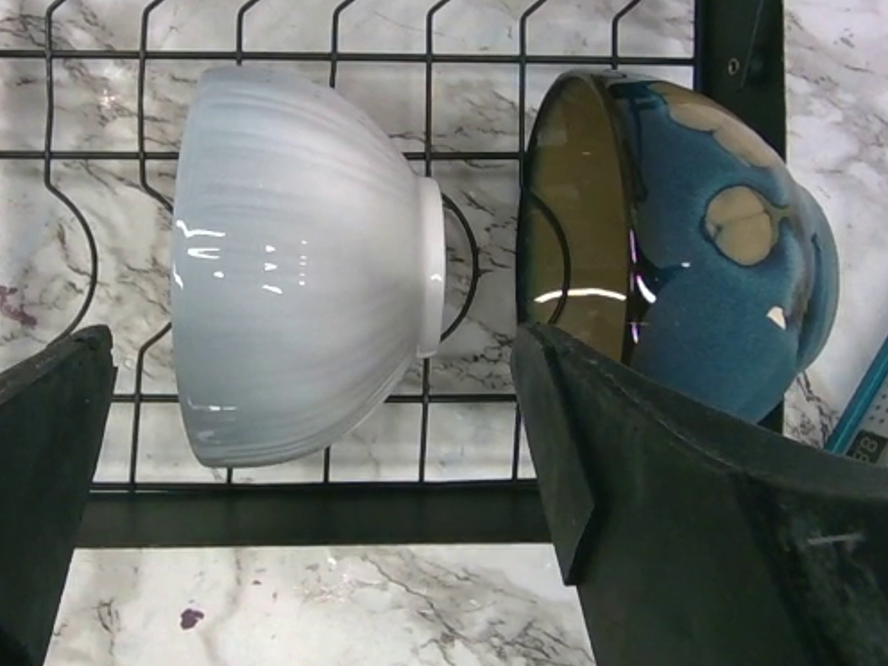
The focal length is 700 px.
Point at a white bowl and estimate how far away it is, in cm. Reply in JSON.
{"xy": [307, 226], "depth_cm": 16.2}
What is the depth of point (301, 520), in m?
0.232
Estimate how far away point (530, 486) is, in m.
0.251
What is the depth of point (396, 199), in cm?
18.1
